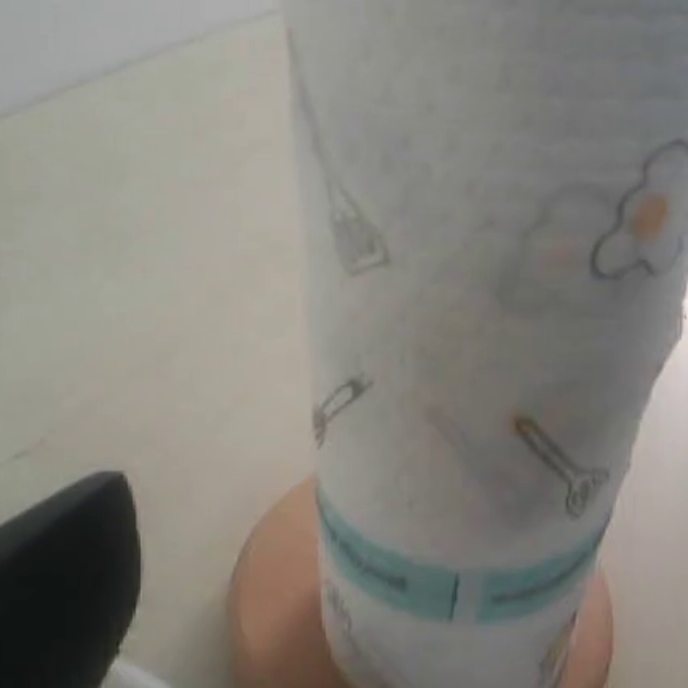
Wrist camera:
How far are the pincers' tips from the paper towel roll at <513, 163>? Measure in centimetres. 5.9
